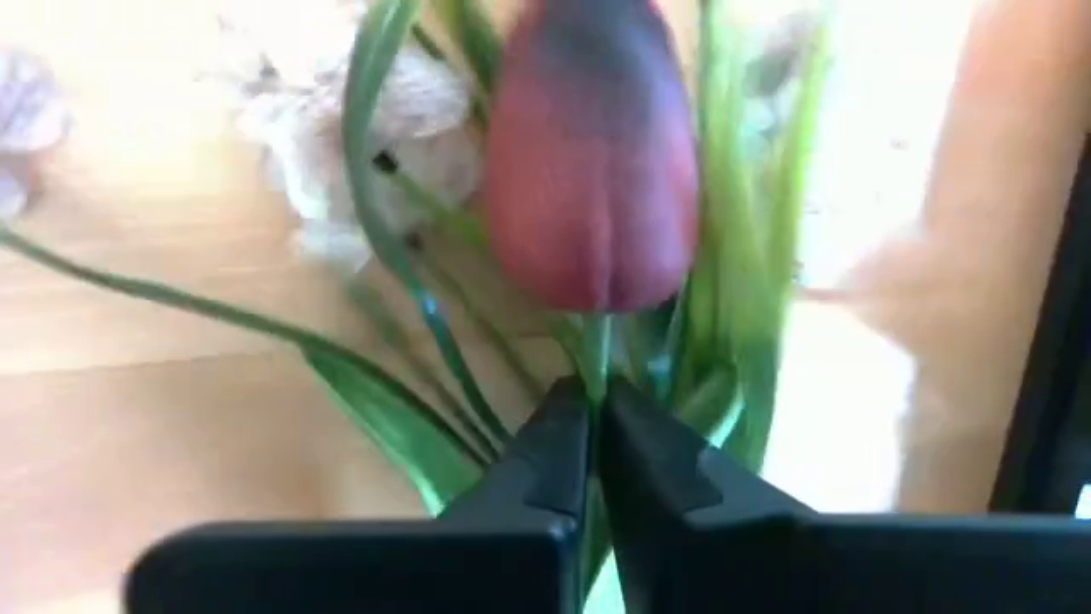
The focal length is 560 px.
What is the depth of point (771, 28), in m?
0.105
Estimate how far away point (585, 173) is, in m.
0.085
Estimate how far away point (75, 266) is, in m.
0.090
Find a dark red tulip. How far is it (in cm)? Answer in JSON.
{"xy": [592, 150], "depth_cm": 8.5}
